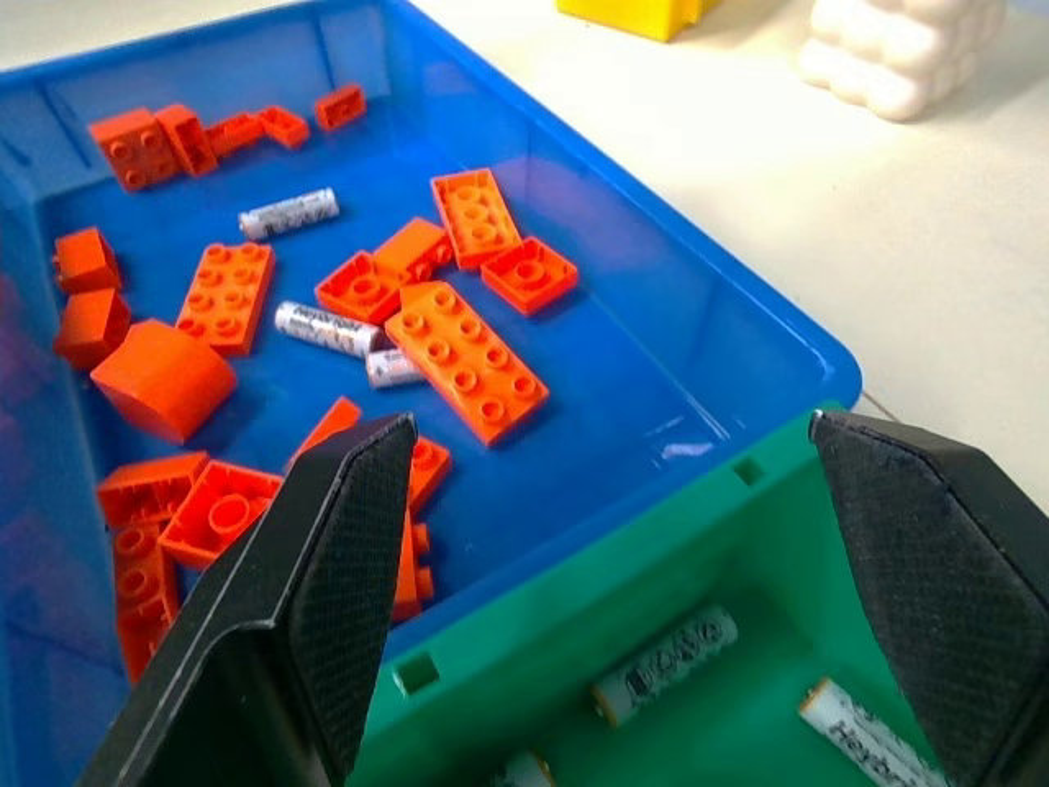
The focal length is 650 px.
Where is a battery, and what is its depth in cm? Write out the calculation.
Location: (708, 632)
Edge pixels: (598, 711), (728, 614)
Apparent span = √((728 − 598)² + (711 − 614)²) = 162 px
True span ≈ 4.8 cm
Depth = focal length × true span ÷ apparent span = 650 × 4.8 ÷ 162 = 19.3 cm
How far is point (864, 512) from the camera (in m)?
0.085
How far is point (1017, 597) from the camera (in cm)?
6.0
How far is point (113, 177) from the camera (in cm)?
34.7
